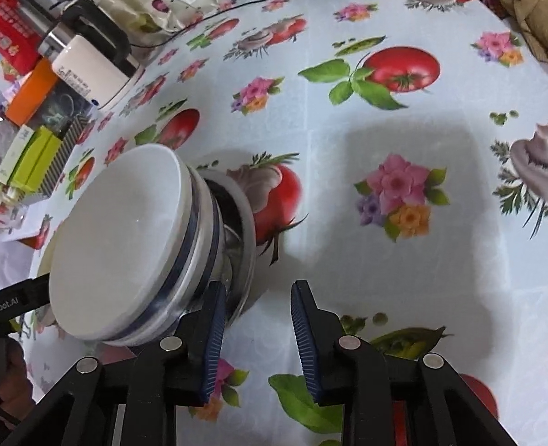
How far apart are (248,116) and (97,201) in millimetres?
156

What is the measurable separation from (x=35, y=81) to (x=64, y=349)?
63.2 cm

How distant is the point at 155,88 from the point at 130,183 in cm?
34.4

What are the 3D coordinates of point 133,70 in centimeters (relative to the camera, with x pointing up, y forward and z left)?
(32.3, 47.5, 29.2)

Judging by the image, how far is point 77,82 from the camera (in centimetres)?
41.5

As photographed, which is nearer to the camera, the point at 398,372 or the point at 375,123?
the point at 398,372

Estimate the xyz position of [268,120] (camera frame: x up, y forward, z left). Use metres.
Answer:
(0.088, 0.232, 0.004)

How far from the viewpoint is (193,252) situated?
0.361ft

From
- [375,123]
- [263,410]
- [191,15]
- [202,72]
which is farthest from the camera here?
[191,15]

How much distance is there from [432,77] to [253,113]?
0.529ft

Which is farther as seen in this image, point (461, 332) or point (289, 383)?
point (289, 383)

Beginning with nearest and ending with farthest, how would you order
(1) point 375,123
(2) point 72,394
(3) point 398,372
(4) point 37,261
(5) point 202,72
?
(2) point 72,394 → (3) point 398,372 → (1) point 375,123 → (5) point 202,72 → (4) point 37,261

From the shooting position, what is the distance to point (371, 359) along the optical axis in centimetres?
7.0

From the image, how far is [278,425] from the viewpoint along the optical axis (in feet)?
0.421

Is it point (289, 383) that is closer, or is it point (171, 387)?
point (171, 387)

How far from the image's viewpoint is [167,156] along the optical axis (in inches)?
5.04

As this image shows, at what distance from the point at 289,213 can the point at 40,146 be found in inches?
25.55

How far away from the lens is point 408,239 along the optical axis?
14.2 cm

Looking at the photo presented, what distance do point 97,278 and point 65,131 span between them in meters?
0.651

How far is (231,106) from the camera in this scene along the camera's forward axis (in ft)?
0.875

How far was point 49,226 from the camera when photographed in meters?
0.409

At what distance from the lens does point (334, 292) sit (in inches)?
5.89

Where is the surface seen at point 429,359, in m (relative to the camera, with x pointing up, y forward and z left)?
(-0.041, 0.069, -0.048)
